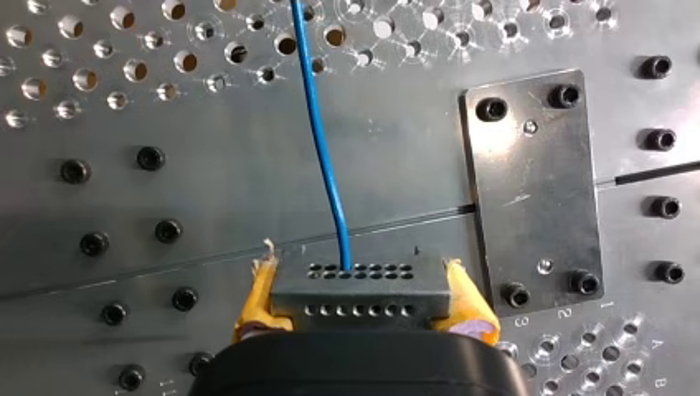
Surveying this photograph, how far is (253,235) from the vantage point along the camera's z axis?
0.210 m

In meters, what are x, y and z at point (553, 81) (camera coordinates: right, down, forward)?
(0.082, -0.053, 0.203)

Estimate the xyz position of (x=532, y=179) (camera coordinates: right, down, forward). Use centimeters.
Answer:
(7.5, -1.4, 20.9)

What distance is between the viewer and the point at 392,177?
0.688 feet

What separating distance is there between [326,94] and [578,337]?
0.513ft

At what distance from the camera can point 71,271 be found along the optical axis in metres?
0.208

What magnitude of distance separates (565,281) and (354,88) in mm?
123

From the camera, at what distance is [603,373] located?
231 millimetres

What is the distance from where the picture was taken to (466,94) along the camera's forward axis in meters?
0.203

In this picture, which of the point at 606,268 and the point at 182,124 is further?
the point at 606,268

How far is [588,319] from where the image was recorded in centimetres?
22.6

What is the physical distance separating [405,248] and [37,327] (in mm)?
160

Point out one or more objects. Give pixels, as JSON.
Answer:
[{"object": "connector", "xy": [355, 278]}, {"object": "cable", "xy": [326, 155]}]

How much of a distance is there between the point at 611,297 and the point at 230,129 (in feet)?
0.599

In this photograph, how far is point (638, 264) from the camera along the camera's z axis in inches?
8.78

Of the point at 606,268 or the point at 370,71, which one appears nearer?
the point at 370,71

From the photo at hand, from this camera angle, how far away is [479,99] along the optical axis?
203mm

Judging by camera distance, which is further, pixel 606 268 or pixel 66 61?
pixel 606 268
